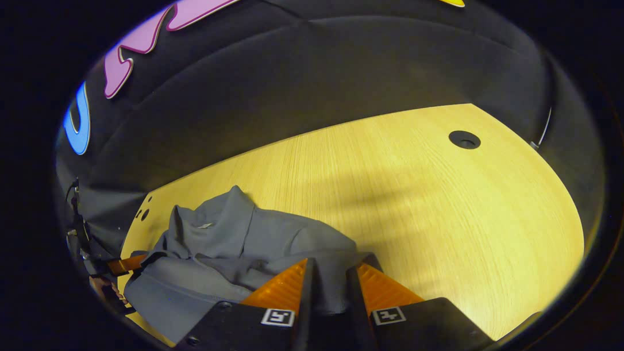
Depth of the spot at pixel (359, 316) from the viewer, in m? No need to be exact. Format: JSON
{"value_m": 0.06}
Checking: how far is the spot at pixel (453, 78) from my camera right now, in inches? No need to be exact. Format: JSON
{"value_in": 9}
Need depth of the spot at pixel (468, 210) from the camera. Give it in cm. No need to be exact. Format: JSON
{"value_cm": 15}
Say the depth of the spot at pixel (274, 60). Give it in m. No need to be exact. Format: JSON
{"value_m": 0.22}
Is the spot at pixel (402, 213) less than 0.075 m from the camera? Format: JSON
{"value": false}
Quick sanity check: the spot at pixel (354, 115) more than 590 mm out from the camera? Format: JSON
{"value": false}
